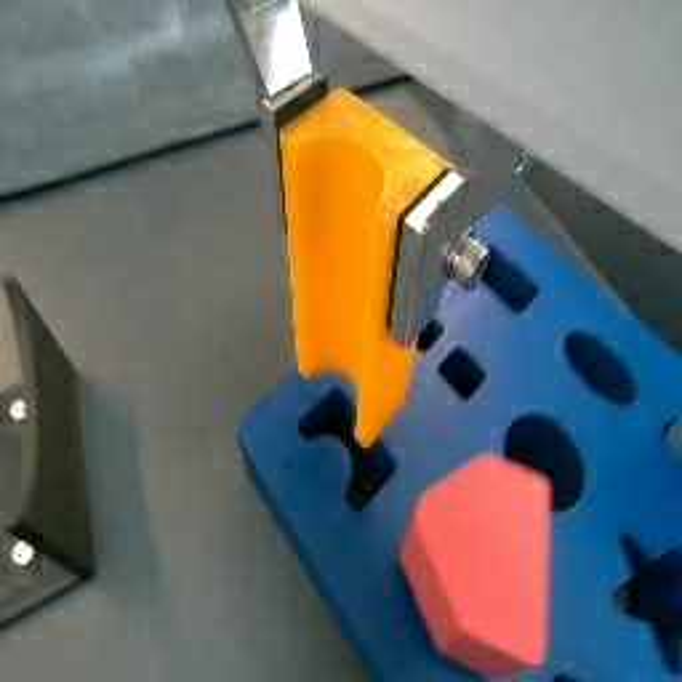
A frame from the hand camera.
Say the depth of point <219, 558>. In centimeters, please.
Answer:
about 24.6 cm
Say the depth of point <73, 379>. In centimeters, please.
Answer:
about 29.2 cm
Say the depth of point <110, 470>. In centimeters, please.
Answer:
about 26.8 cm
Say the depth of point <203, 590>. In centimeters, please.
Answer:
about 23.8 cm
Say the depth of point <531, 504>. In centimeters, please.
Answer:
about 16.1 cm
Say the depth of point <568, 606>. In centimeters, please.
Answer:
about 19.1 cm
